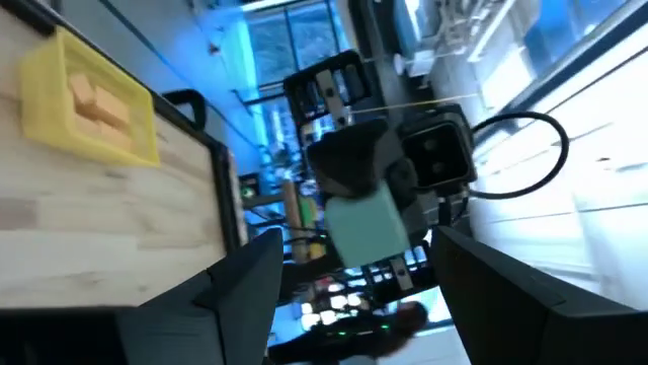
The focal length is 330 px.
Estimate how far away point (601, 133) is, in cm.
236.4
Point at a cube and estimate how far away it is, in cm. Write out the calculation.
Position in the image: (365, 230)
Edges: (356, 200), (376, 261)
Span in the image = √((376 − 356)² + (261 − 200)²) = 64 px
True span ≈ 3.2 cm
Depth = focal length × true span / span in the image = 330 × 3.2 / 64 = 16.5 cm
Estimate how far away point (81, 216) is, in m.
0.37
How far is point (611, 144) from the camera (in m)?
2.32
